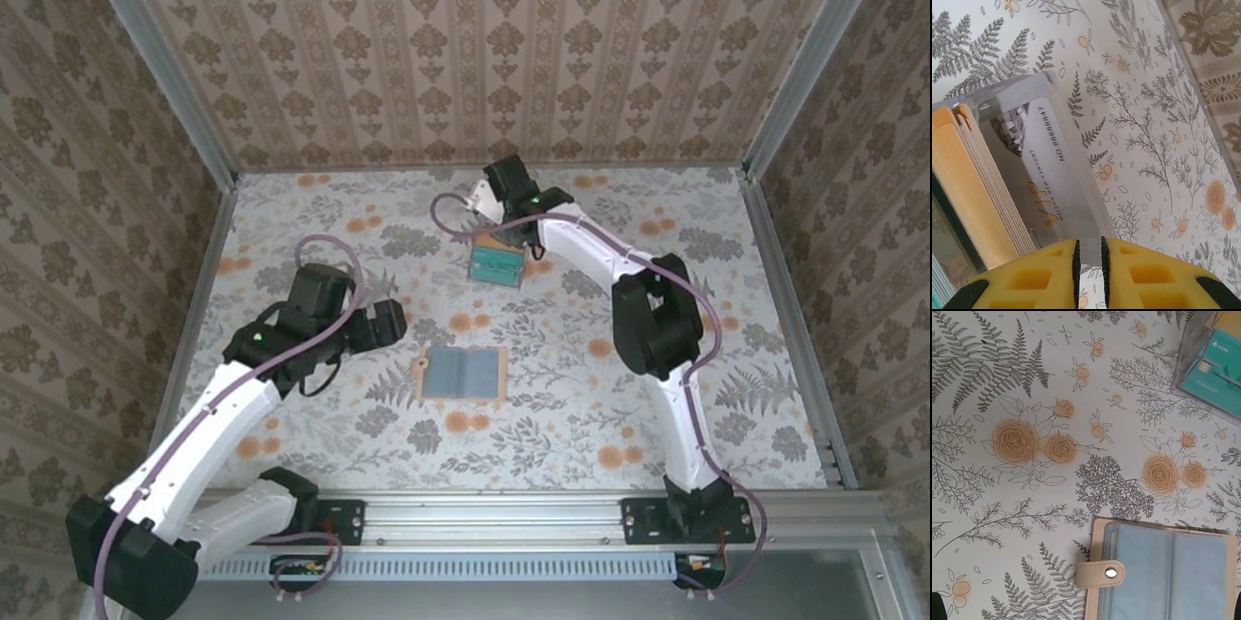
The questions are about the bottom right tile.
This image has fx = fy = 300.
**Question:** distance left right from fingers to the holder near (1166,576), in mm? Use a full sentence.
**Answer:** The lateral shift required before the jaws line up with the holder near (1166,576) is 75mm to the right.

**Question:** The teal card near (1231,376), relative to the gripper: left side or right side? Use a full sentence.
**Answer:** The teal card near (1231,376) lies to the gripper's right.

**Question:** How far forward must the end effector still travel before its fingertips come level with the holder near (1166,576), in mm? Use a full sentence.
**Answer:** Depth-wise, along the approach, the holder near (1166,576) lies in front of the fingers by 150mm.

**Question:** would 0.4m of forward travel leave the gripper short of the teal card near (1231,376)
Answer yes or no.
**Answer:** No

